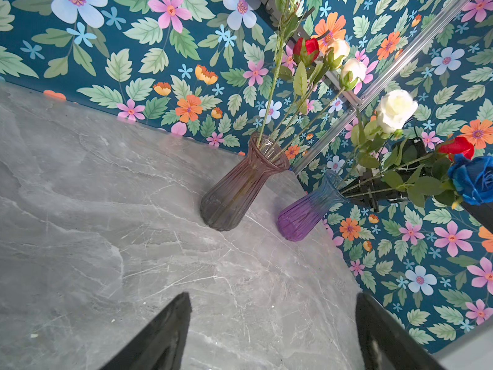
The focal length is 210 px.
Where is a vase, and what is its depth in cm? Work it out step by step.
Position in the image: (226, 202)
Endpoints: (207, 225), (276, 144)
Apparent size = √((276 - 207)² + (225 - 144)²) = 106 px
Physical size ≈ 23.0 cm
Distance = focal length × physical size / apparent size = 210 × 23.0 / 106 = 45.6 cm
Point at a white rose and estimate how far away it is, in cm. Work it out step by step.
Position in the image: (353, 66)
Endpoints: (344, 64), (365, 76)
Apparent size = √((365 - 344)² + (76 - 64)²) = 24 px
Physical size ≈ 5.2 cm
Distance = focal length × physical size / apparent size = 210 × 5.2 / 24 = 45.5 cm
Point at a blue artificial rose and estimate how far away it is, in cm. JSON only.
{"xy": [475, 190], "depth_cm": 36.6}
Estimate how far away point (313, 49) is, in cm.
47.2
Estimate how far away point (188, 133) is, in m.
0.630
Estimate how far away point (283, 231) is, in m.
0.637
